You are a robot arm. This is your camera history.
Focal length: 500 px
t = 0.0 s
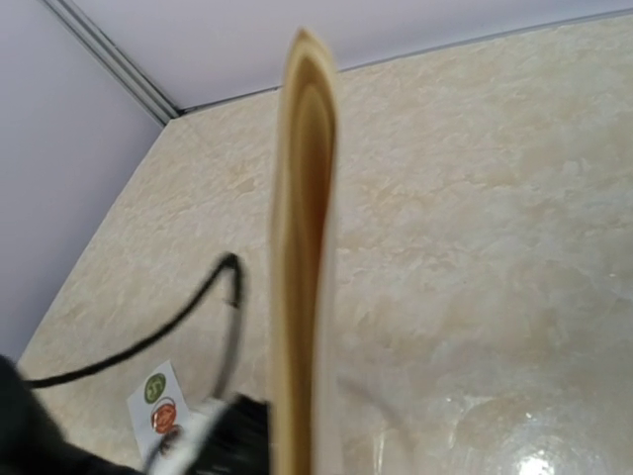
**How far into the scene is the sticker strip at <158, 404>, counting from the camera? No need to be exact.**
0.46 m

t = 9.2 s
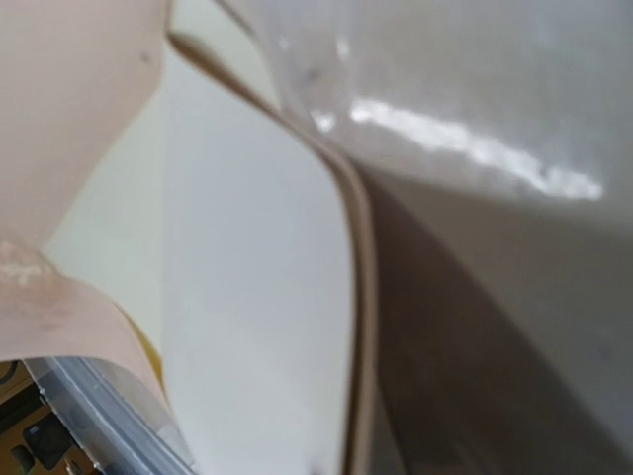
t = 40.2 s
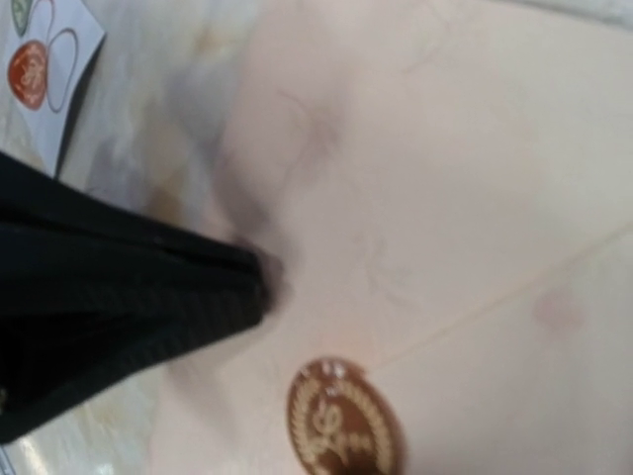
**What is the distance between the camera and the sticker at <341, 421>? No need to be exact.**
0.09 m

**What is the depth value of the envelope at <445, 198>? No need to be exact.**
0.08 m

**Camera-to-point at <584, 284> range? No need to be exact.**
0.07 m

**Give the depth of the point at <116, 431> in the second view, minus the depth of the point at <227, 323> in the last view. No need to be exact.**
0.21 m

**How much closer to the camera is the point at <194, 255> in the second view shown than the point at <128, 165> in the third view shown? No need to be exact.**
0.05 m

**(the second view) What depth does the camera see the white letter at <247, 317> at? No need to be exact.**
0.09 m

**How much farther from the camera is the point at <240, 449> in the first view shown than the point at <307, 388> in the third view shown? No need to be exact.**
0.09 m

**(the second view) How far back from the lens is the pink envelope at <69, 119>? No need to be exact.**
0.10 m

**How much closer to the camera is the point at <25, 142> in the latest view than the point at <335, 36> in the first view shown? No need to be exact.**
0.44 m

